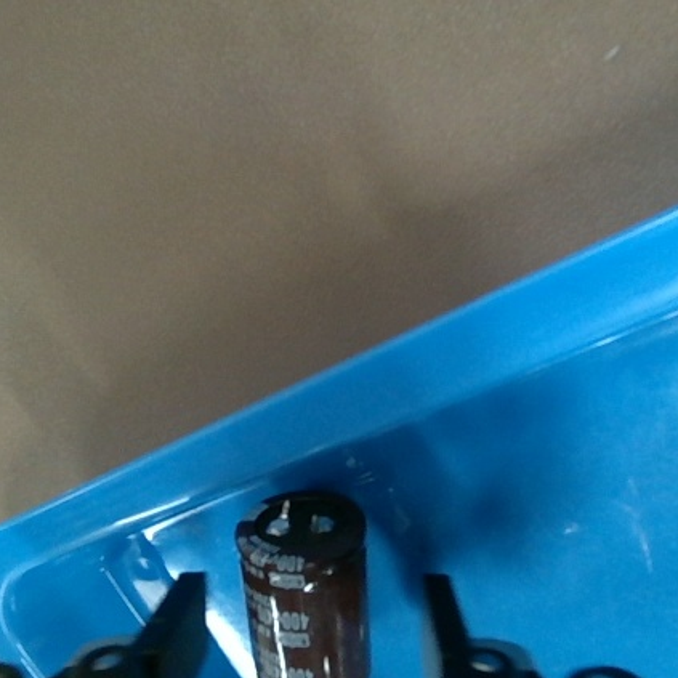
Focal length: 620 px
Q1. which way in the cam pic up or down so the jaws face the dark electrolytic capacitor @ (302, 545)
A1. up

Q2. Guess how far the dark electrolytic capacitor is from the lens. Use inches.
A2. 5.1 in

